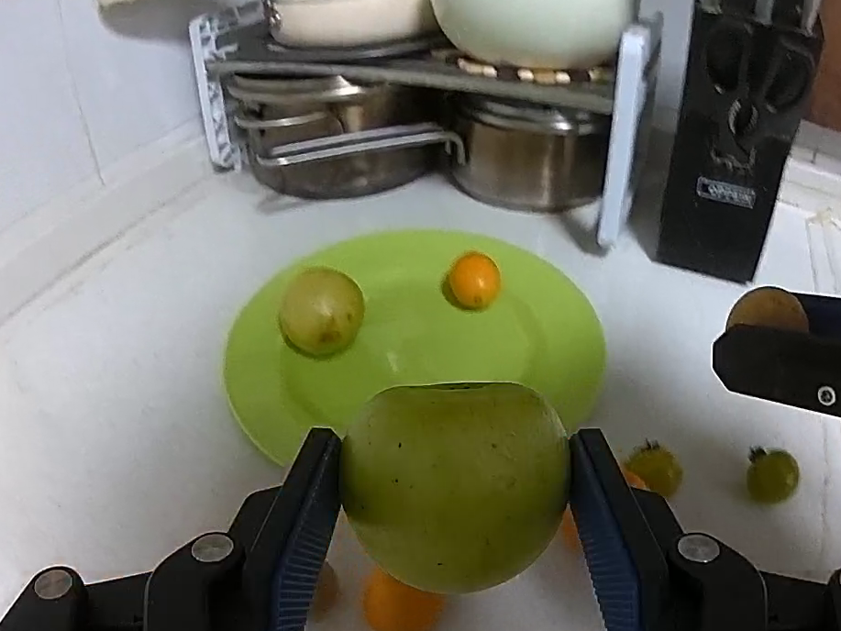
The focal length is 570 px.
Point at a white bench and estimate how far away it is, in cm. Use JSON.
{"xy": [3, 409], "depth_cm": 28.5}
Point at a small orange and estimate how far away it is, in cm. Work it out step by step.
Pixel: (472, 278)
Opposite edges: (460, 308), (487, 255)
Span in pixels = sqrt((487 - 460)**2 + (308 - 255)**2) = 59 px
True span ~ 3.7 cm
Depth = focal length * true span / span in pixels = 570 * 3.7 / 59 = 35.7 cm
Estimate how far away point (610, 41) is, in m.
0.351
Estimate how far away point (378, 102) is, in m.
0.440
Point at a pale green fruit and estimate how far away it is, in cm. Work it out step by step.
Pixel: (321, 310)
Opposite edges: (308, 357), (334, 269)
Span in pixels = sqrt((334 - 308)**2 + (357 - 269)**2) = 92 px
True span ~ 5.2 cm
Depth = focal length * true span / span in pixels = 570 * 5.2 / 92 = 32.2 cm
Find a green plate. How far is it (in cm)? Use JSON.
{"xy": [553, 336], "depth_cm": 33.1}
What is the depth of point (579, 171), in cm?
45.0
